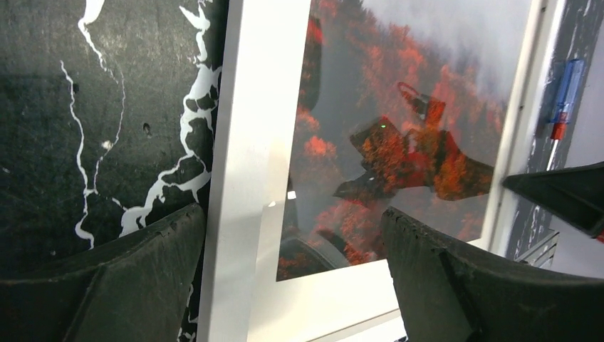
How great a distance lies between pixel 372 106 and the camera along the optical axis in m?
0.203

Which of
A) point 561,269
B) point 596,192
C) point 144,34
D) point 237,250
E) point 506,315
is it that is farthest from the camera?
point 561,269

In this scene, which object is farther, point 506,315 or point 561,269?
point 561,269

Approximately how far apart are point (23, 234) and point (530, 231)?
679mm

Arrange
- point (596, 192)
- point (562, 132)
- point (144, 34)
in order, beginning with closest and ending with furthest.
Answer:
1. point (144, 34)
2. point (596, 192)
3. point (562, 132)

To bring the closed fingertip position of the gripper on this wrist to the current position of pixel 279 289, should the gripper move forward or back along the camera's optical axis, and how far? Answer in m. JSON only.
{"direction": "forward", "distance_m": 0.037}

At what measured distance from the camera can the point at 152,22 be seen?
0.122 meters

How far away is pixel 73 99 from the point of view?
11.1 centimetres

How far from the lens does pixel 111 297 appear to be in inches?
2.91

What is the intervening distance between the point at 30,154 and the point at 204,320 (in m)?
0.106

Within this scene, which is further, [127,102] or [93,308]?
[127,102]

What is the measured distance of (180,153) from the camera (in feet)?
0.458

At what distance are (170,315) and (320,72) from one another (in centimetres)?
13.8

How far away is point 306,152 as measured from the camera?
17.8cm

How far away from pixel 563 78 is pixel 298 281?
1.747ft

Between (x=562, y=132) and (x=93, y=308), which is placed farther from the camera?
(x=562, y=132)

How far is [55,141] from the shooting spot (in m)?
0.111

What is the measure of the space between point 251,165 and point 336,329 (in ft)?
0.496

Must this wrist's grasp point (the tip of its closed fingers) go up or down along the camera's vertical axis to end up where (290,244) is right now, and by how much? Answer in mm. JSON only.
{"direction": "down", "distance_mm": 24}

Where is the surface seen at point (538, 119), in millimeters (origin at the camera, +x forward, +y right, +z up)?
(440, 351, 79)

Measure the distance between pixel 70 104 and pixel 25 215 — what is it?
4.3 cm

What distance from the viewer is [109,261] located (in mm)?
78

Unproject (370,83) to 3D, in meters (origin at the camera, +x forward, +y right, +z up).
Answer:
(0.197, 0.047, 0.058)

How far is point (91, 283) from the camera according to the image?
2.63 inches

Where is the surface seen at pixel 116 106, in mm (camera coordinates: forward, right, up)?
(120, -71, 27)

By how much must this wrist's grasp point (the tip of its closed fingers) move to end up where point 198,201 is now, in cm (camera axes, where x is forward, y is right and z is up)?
(0.1, -4.5, 0.4)

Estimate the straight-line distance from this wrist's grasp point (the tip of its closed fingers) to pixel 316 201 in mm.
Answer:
44
